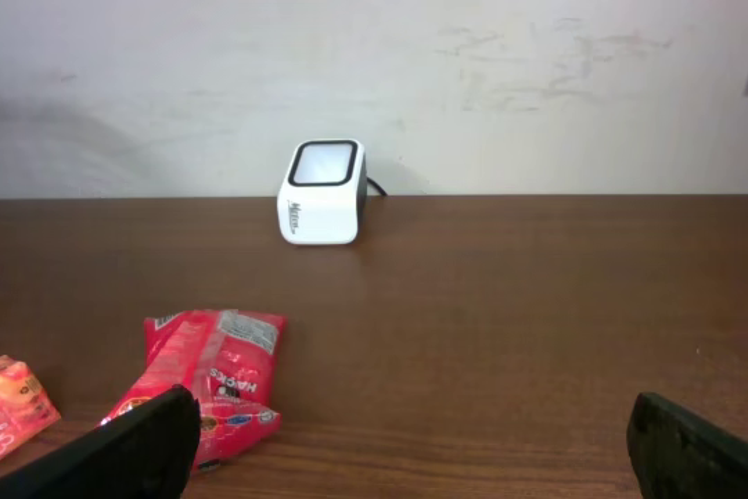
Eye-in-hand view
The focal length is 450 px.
Q1. Please estimate how far the orange packet located at <14, 409> lies ahead of the gripper tips along its pointing axis.
(1) 0.040 meters
(2) 0.075 meters
(3) 0.141 meters
A1. (3)

Q2. If the hand keeps moving straight where it points, how far until the fingertips are level with the barcode located at <241, 326>?
(1) 0.344 meters
(2) 0.208 meters
(3) 0.126 meters
A2. (2)

Q3. Is the orange packet located at <14, 409> right of the gripper or left of it?
(1) left
(2) right
A3. (1)

Q4. State the lateral offset of the barcode located at <241, 326> with respect to the gripper tips.
(1) left by 0.129 meters
(2) right by 0.129 meters
A4. (1)

